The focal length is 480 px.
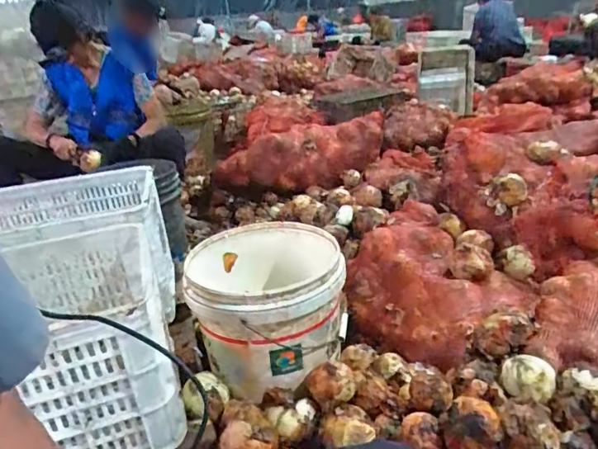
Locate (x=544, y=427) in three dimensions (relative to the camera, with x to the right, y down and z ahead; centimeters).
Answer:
(34.0, 28.0, 66.6)

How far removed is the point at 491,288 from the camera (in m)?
1.075

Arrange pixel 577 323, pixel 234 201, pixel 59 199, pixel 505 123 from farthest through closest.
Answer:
pixel 505 123 > pixel 234 201 > pixel 59 199 > pixel 577 323

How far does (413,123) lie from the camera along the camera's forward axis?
228.3cm

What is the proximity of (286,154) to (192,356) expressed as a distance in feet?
3.280

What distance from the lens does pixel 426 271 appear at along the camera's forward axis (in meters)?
1.104

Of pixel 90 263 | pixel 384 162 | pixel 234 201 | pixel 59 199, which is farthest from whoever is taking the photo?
pixel 234 201

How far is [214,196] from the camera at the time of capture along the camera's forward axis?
1.910m

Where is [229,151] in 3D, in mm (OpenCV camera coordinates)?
(-377, -395, 2599)

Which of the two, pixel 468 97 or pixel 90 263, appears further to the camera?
pixel 468 97

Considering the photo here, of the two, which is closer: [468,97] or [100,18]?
[100,18]

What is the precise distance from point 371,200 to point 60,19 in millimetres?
1096

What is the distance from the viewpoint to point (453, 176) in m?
1.302

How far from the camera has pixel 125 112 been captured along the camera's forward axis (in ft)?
5.681

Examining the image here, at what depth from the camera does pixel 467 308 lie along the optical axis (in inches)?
40.08

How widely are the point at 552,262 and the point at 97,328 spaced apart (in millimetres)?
999

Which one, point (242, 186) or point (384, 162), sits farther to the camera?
point (242, 186)

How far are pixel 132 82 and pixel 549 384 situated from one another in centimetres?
170.0

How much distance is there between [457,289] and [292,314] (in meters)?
0.412

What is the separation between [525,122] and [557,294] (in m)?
1.486

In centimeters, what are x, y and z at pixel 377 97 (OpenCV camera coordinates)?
(42.1, -67.7, 257.2)

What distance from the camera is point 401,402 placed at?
824mm

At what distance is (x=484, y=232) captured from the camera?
4.013ft
